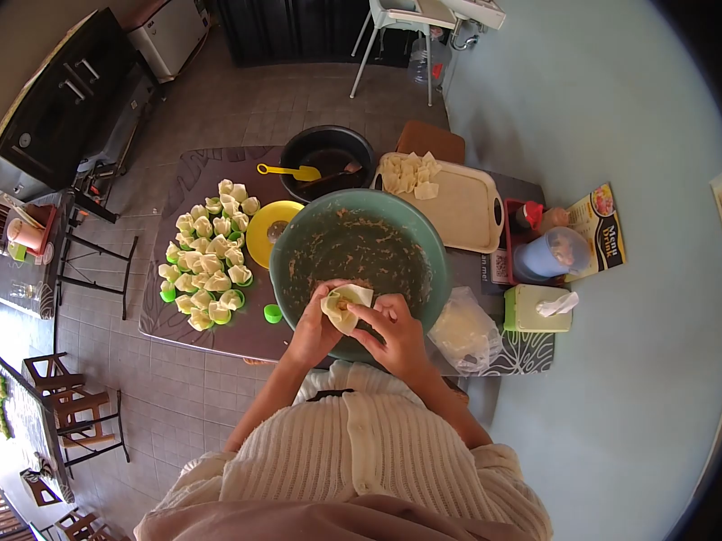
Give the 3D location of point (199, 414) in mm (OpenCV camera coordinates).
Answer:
(-872, 804, 1189)

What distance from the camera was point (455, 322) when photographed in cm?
61.3

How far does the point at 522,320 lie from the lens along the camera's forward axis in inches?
23.92

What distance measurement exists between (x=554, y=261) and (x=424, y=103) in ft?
5.631

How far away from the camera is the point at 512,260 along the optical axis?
68.8cm

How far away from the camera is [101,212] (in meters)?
1.299

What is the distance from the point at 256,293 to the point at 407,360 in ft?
1.520

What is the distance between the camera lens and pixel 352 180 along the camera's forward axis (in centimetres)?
73.5

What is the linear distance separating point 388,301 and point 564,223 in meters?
0.590

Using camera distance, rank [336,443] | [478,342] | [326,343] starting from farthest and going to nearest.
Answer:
[478,342]
[326,343]
[336,443]

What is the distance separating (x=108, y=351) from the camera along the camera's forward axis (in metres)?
1.182

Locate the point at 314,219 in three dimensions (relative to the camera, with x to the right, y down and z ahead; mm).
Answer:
(-99, -111, 583)

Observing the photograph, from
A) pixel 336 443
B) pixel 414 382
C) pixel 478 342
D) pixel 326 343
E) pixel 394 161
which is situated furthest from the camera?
pixel 394 161

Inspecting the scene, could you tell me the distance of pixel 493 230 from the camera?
2.360 ft

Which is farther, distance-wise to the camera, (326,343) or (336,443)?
(326,343)

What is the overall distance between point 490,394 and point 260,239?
1054 mm

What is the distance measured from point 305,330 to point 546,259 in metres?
0.574

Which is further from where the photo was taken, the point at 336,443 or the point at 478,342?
the point at 478,342

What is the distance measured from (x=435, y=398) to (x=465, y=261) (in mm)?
458

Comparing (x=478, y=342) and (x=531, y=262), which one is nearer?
(x=478, y=342)

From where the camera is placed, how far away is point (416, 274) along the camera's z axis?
2.119 feet

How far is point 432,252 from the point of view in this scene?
0.580 meters

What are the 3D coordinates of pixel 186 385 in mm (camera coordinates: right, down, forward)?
(-960, 646, 1229)
